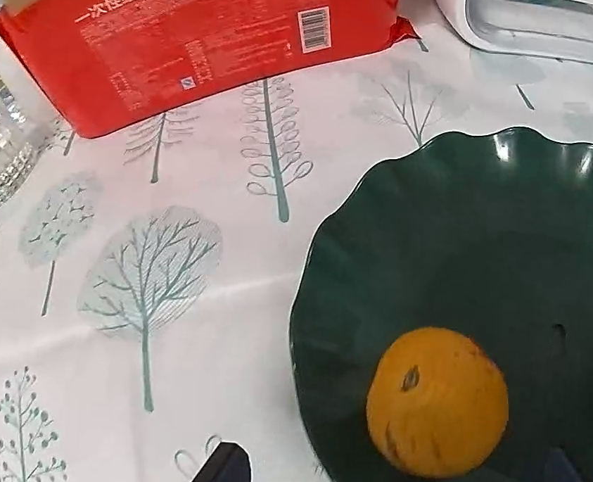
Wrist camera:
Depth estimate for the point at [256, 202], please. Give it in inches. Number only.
10.2

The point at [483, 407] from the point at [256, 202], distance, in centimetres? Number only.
17.6

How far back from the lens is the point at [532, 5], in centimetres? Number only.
26.9

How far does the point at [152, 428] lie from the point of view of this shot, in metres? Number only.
0.194

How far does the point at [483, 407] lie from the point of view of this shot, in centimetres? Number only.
12.6

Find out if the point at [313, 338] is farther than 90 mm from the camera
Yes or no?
Yes

